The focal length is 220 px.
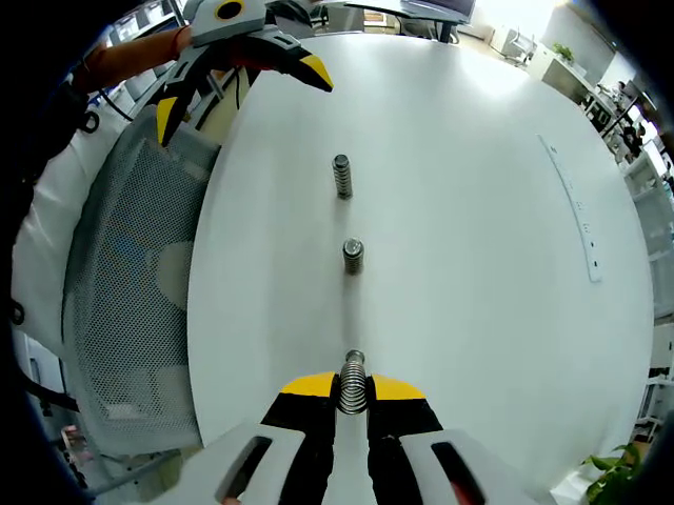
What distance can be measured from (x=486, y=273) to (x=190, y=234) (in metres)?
0.377

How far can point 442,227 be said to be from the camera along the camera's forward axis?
0.218 m

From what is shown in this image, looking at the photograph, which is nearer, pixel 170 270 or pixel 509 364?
pixel 509 364

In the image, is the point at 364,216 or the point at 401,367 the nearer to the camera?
the point at 401,367

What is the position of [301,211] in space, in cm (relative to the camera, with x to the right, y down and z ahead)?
(-4.8, -6.2, 23.0)

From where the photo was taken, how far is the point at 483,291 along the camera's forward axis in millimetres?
201

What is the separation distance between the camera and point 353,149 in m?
0.247

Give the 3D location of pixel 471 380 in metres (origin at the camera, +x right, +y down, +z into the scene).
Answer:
(0.126, 0.112, 0.182)

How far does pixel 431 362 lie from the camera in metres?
0.190

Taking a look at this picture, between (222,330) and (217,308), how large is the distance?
0.025 metres

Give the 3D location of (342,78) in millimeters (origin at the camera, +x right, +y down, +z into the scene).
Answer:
(-7, -344, 292)

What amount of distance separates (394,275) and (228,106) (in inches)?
79.12

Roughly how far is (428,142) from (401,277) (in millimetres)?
187

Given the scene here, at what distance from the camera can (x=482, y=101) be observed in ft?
0.892

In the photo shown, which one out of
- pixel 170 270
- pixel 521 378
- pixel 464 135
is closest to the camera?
pixel 521 378

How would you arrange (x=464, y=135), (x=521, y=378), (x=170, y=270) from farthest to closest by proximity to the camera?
(x=464, y=135) > (x=170, y=270) > (x=521, y=378)

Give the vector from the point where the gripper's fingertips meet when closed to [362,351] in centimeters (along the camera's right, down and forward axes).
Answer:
(1.1, 1.4, 7.0)

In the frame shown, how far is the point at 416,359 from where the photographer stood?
7.53 inches

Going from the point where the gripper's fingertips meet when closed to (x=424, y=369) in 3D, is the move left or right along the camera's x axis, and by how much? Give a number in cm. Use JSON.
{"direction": "right", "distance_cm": 7.0}

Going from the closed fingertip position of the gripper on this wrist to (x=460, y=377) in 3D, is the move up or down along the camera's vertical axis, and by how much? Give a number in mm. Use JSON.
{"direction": "down", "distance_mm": 45}

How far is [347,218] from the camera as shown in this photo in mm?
226

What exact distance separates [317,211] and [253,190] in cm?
9.0

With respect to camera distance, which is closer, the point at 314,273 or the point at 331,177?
the point at 314,273

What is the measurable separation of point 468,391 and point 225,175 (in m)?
0.390

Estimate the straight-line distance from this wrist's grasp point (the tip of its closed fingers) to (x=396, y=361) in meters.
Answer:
0.082

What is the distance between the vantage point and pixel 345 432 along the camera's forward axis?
0.177 m

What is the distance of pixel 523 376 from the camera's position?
175 millimetres
